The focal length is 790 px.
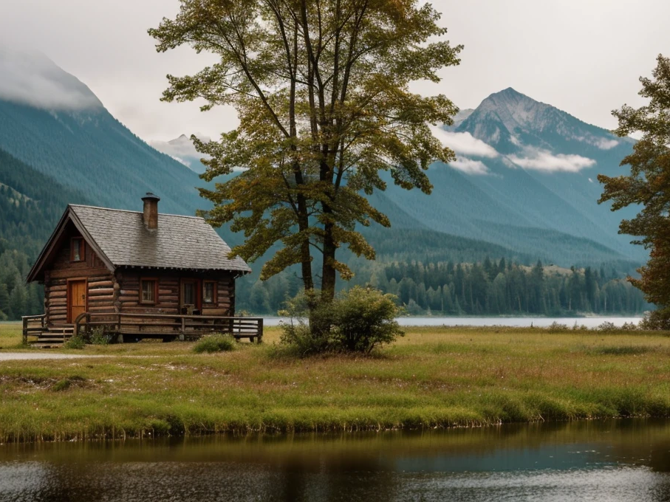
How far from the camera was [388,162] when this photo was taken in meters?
36.1

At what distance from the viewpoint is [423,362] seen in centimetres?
3081

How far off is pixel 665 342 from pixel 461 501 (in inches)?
1344

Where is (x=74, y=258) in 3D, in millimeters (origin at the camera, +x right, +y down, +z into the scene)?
(-16646, 448, 50667)

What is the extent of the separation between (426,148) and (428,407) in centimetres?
1587

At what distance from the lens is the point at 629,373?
29.2 meters

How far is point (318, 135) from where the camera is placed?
3443 cm

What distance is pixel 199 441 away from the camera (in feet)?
64.5

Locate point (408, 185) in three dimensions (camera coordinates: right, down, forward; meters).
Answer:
(3.21, -2.84, 34.53)

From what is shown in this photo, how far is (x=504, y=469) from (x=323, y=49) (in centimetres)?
2431

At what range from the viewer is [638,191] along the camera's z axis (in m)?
55.0

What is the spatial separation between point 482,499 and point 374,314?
700 inches

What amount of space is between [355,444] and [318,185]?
16.4 metres

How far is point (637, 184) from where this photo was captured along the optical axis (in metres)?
55.7

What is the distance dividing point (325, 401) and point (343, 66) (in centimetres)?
1821

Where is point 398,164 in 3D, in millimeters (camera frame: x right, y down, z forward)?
(2905, -3971, 36340)

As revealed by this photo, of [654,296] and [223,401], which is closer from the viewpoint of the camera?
[223,401]

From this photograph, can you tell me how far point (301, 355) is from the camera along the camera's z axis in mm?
32114

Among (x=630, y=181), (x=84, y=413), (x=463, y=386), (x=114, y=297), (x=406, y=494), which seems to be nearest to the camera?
(x=406, y=494)

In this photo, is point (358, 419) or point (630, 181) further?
point (630, 181)

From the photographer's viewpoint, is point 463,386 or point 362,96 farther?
point 362,96

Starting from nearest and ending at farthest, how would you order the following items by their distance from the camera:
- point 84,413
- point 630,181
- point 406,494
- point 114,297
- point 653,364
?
1. point 406,494
2. point 84,413
3. point 653,364
4. point 114,297
5. point 630,181

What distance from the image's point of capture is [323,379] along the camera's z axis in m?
26.2
